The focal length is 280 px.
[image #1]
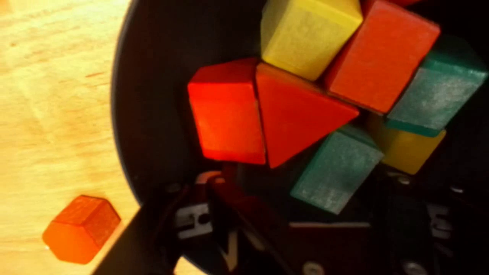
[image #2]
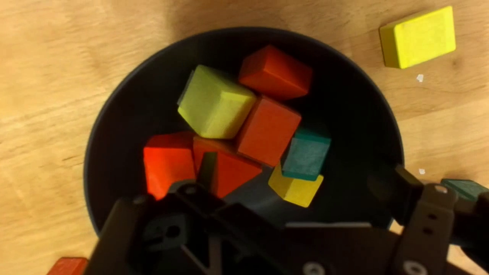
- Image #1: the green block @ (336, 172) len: 4.2 cm.
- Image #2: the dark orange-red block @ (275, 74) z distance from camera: 14.7 cm.
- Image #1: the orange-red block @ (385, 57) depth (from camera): 10.1 cm.
